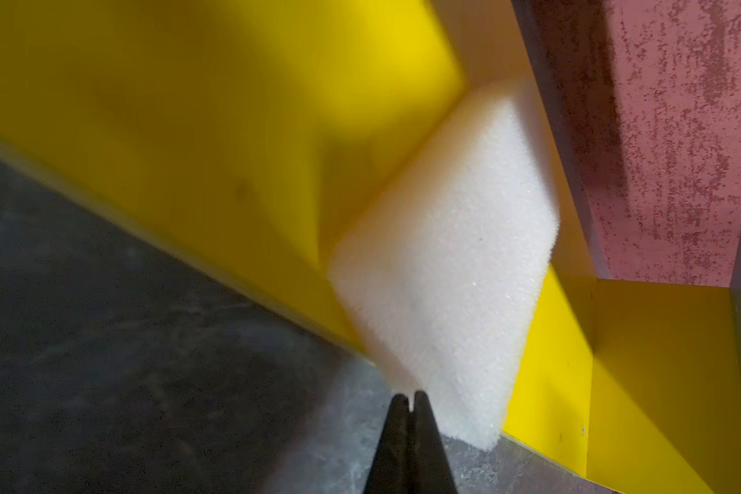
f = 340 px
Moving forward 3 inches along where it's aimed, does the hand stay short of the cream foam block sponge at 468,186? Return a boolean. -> false
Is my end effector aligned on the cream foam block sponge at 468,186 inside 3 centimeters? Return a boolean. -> false
